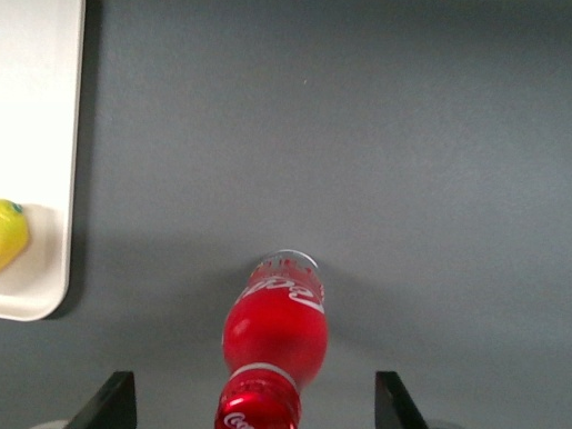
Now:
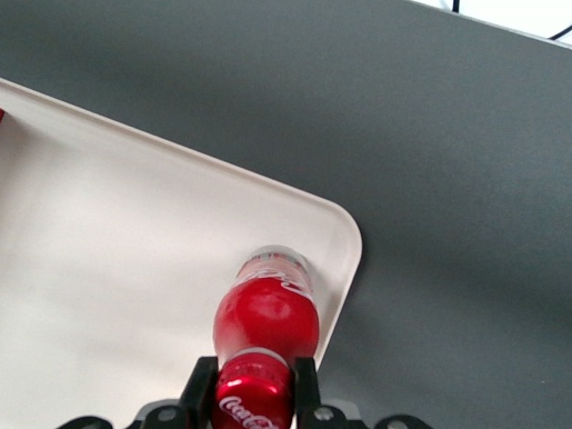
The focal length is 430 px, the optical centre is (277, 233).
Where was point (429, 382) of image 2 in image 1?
[192, 110]
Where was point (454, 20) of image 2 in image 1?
out of view
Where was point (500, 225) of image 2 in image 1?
out of view
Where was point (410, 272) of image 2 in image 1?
[145, 0]
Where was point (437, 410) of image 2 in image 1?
[207, 136]
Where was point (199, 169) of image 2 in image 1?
out of view
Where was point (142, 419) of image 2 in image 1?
on the gripper
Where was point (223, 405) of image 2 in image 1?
moved
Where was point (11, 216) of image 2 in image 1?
out of view
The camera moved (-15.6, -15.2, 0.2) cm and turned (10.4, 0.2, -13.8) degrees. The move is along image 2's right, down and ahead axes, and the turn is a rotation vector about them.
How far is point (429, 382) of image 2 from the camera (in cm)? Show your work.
In image 1: (192, 110)
Lens distortion: small
Without the rotation = (192, 110) rotated by (-10.4, -0.2, 13.8) degrees = (215, 174)
Parallax in x = 215 - 429 = -214 px
Pixels from centre = 215 - 277 = -62 px
Depth = (focal length * move right - pixels from centre * move ahead) / parallax = (430 * (-15.6) - (-62) * 0.2) / (-214) = (-6708 - (-12.4)) / (-214) = -6695.6 / (-214) = 31.3 cm
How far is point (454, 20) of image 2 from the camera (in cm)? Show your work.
In image 1: out of view, so can't triangulate
Depth ~ 32.4 cm
